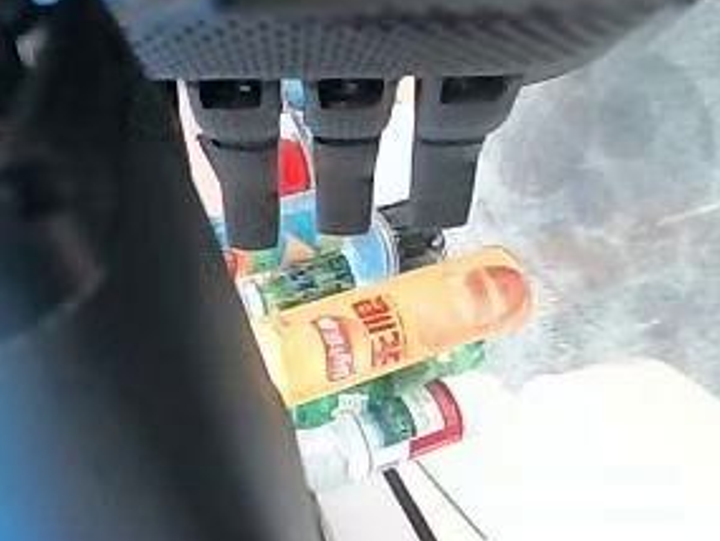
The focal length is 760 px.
(1) What distance separates the surface at (420, 436) from the camera? Report lengths in inches. A rough figure will do.
Solution: 24 inches.
(2) Kindly provide the distance between the surface at (253, 6) and the surface at (423, 294). Report lengths in inches. A rough figure will do.
Solution: 20 inches.
(3) Let me know the depth of the surface at (423, 294). Report lengths in inches. A rough figure will do.
Solution: 22 inches.
(4) How far is the surface at (61, 443) to the surface at (420, 436)? Report lengths in inches. A rough figure will do.
Solution: 22 inches.
(5) How far away does the surface at (253, 6) sit from the point where this was shot? Report lengths in inches. A rough figure will do.
Solution: 3 inches.
(6) Depth of the surface at (188, 211) from the viewer? Report lengths in inches. A rough figure will do.
Solution: 3 inches.
(7) Looking at this photo, what's the depth of the surface at (61, 443)? Report lengths in inches. A rough figure will do.
Solution: 3 inches.
(8) So is the surface at (89, 228) further from the camera than 5 inches, would you say? Write 1 for yes and 0 for no.
Solution: 0
